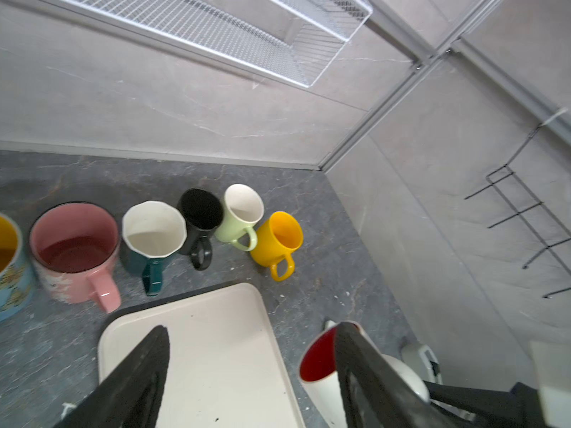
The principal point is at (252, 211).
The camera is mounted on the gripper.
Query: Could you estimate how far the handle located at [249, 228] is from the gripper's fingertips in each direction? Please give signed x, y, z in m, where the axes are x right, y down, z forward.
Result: -0.006, -0.008, 0.351
